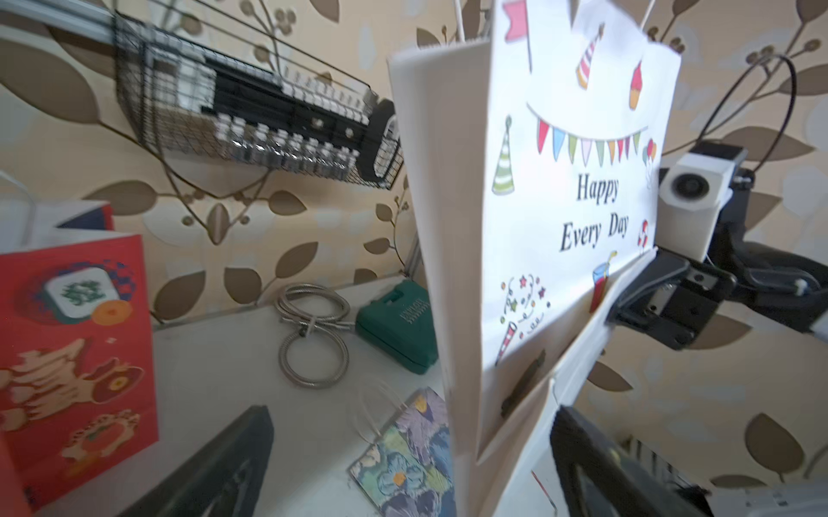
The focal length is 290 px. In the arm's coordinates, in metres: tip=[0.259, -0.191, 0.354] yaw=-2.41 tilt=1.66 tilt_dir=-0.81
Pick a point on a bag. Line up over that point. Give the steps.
Bag: at (76, 332)
Where the gripper would land: below the picture
Offset right in the picture: about -0.260 m
Offset up in the picture: about 0.142 m
Picture right, in the arm's axes = (cos(yaw), sin(yaw)) = (cos(-2.41), sin(-2.41)) = (-0.744, -0.668)
Picture up, in the arm's axes = (-sin(yaw), cos(yaw)) = (0.668, -0.744)
Move = offset right * picture right + offset up * picture up = -0.260 * (-0.744, -0.668) + 0.142 * (0.668, -0.744) = (0.288, 0.068) m
Goal = tip + move = (0.259, -0.191) + (0.288, 0.068) = (0.547, -0.123) m
Length of the move = sqrt(0.288^2 + 0.068^2) = 0.296 m
Lined up already (within 0.02 m)? 0.296 >= 0.02, so no
